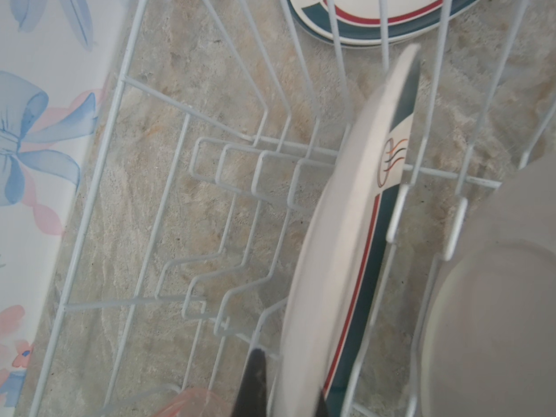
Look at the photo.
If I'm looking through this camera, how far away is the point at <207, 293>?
It's 281 millimeters away.
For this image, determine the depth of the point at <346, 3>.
That's 231 millimeters.
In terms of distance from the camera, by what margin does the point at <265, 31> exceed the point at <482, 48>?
Close to 78 millimeters.
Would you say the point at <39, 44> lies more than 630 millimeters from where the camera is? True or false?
false
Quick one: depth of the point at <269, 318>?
About 251 millimeters.
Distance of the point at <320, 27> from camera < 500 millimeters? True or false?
true
